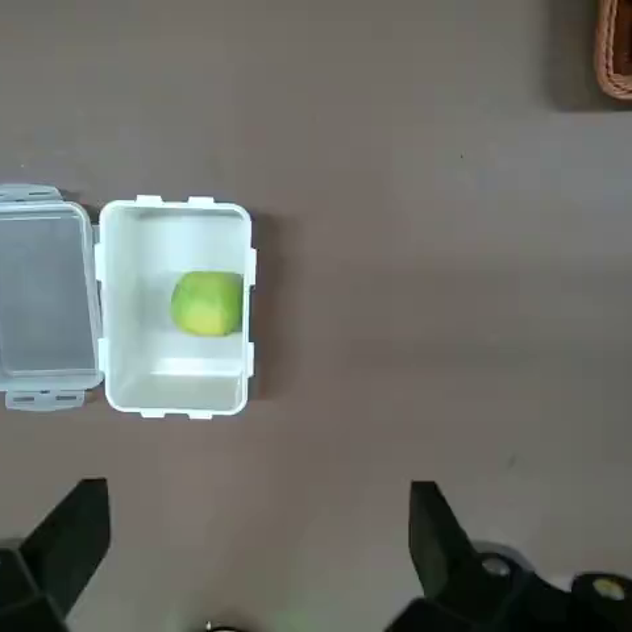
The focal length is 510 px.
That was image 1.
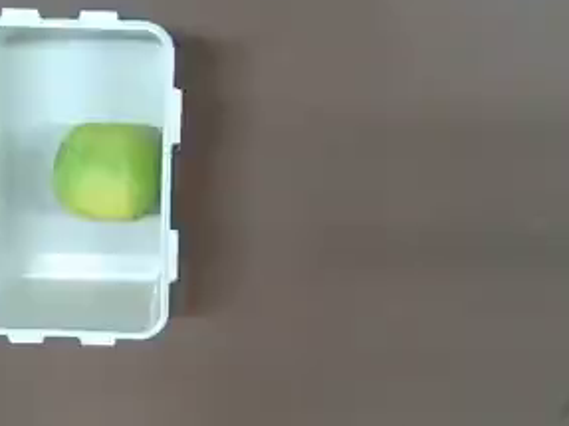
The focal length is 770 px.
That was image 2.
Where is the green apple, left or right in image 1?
Left
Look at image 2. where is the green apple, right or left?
Left
